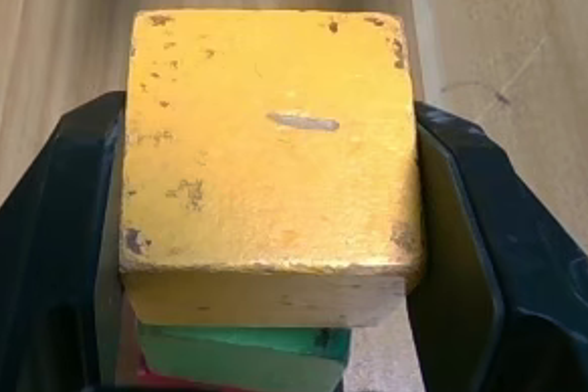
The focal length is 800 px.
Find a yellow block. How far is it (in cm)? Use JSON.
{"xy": [271, 205], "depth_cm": 10.0}
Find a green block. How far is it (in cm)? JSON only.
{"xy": [298, 362], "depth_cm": 12.9}
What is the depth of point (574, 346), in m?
0.07
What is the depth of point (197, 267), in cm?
9.7
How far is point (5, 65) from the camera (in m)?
0.27
